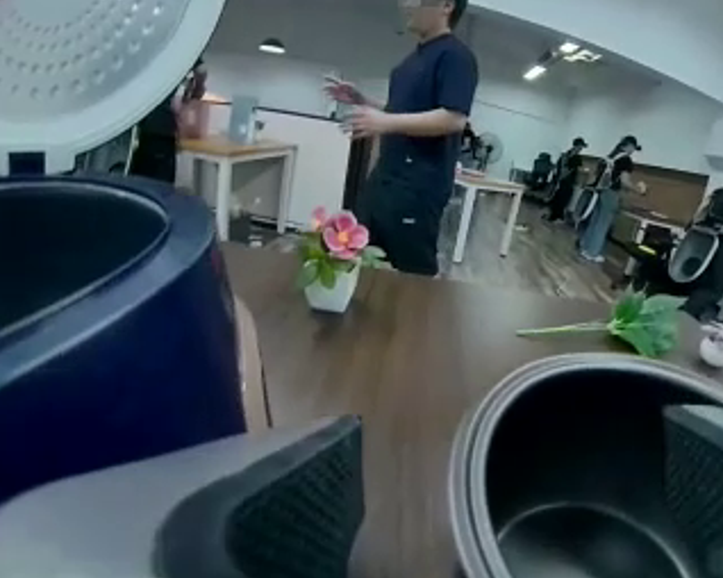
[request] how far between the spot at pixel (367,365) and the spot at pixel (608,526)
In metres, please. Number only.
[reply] 0.300
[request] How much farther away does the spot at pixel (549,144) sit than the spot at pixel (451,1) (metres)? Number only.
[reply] 3.602
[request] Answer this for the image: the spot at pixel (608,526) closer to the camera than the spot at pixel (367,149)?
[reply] yes
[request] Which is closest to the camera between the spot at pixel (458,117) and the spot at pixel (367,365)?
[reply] spot at pixel (367,365)
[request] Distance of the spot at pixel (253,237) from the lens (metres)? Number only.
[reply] 2.794
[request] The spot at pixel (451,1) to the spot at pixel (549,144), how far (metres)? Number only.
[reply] 4.639
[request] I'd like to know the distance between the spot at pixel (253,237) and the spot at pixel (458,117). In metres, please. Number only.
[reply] 2.086
